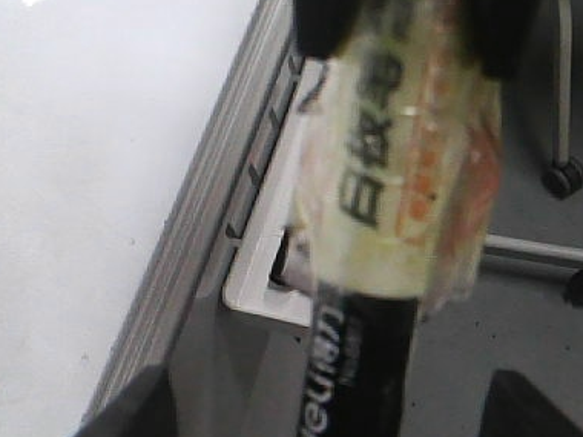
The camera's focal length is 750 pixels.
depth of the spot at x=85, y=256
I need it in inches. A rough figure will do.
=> 10 in
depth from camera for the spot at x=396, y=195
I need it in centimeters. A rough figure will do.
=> 9 cm
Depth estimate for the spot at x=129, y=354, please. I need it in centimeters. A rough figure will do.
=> 26 cm
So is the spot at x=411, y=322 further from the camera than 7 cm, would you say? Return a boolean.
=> True
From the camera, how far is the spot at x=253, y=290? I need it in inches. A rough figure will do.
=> 17 in
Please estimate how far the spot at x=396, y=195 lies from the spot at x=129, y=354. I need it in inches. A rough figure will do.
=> 8 in
